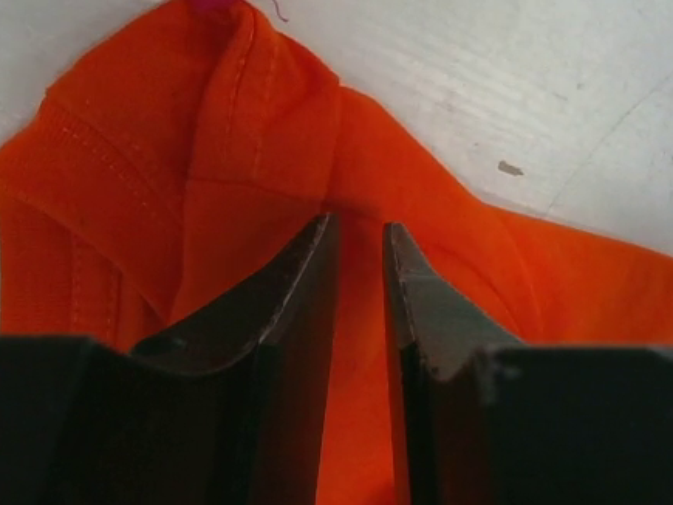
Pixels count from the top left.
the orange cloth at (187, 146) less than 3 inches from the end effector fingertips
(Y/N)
Y
